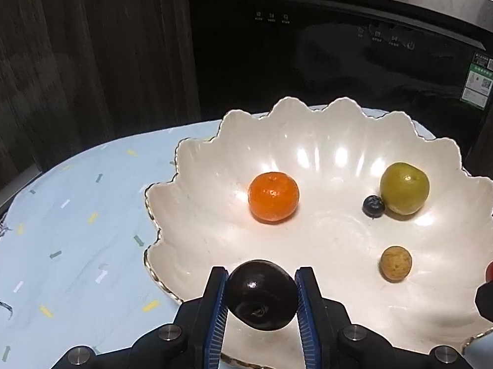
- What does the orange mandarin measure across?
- approximately 4.4 cm
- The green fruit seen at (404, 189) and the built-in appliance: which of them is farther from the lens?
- the built-in appliance
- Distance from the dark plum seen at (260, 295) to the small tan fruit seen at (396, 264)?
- approximately 15.0 cm
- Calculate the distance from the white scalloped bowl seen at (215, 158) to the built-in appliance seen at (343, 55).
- approximately 32.0 cm
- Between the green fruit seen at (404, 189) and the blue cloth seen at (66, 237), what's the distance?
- approximately 32.6 cm
